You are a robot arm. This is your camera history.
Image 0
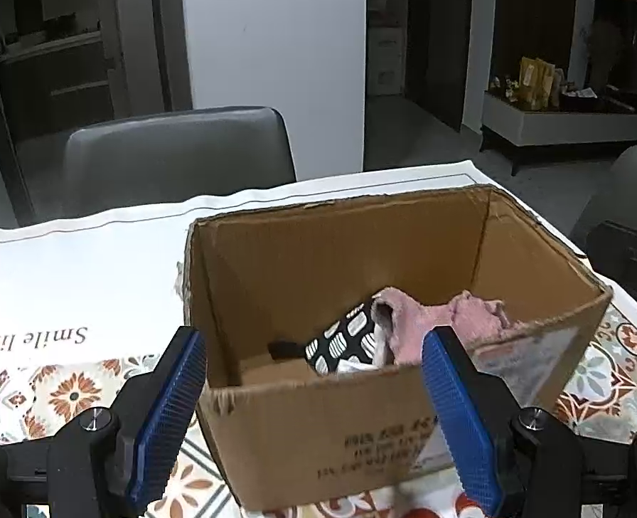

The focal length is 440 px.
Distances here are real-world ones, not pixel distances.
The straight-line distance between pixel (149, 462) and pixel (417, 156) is 9 ft.
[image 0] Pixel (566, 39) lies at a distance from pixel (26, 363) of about 10 ft.
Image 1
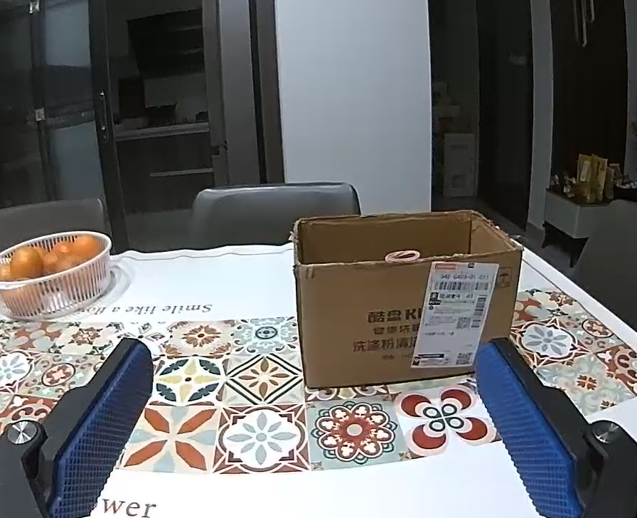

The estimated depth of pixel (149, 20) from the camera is 10 ft.
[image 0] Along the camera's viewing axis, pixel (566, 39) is 7 ft out.
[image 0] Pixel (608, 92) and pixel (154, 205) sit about 9 ft from each other.
